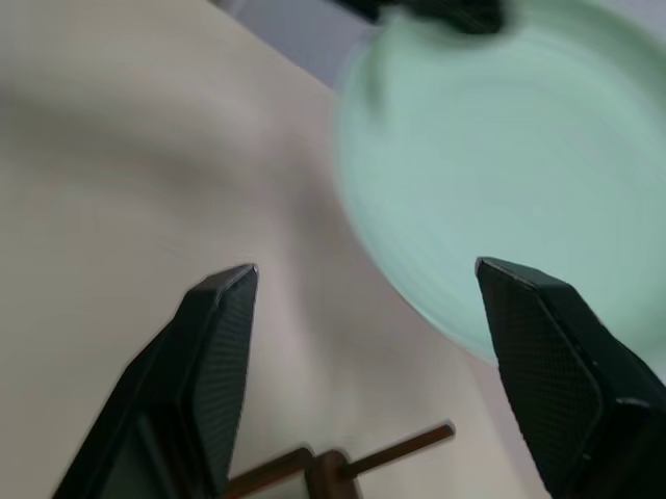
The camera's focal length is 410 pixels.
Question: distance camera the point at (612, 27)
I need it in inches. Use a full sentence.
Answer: From where the picture was taken, the point at (612, 27) is about 7.7 in away.

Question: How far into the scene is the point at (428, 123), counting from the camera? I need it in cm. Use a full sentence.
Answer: The point at (428, 123) appears at a camera distance of 19.2 cm.

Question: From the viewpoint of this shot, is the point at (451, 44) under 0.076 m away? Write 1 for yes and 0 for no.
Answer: 0

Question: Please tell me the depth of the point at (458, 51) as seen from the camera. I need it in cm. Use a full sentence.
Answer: Seen from the camera, the point at (458, 51) lies at a depth of 19.0 cm.

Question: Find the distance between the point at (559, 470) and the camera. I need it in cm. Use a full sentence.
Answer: The depth of the point at (559, 470) is 6.7 cm.

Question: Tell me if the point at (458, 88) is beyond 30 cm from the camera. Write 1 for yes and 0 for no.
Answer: 0

